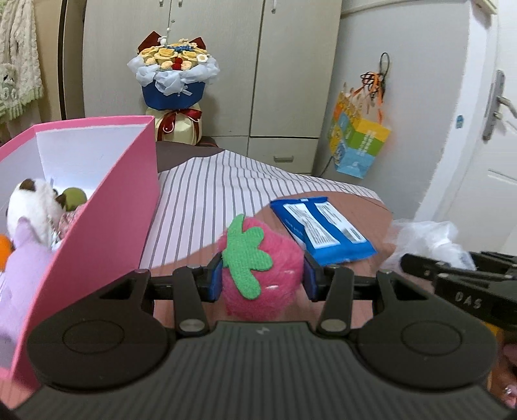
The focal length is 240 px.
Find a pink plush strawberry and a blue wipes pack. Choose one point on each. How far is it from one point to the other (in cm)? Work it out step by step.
Pink plush strawberry: at (277, 284), depth: about 12.4 cm
Blue wipes pack: at (320, 229), depth: about 25.5 cm
Difference in the image plane: about 5.7 cm
Depth difference = 25.5 - 12.4 = 13.1 cm
Distance = sqrt(difference in the image plane^2 + depth difference^2) = sqrt(5.7^2 + 13.1^2) = 14.3 cm
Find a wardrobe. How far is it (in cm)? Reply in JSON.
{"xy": [290, 81], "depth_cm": 93.0}
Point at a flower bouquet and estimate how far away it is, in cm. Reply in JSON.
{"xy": [173, 84], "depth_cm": 56.8}
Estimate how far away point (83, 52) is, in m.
0.603
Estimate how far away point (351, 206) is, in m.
0.363
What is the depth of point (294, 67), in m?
0.897
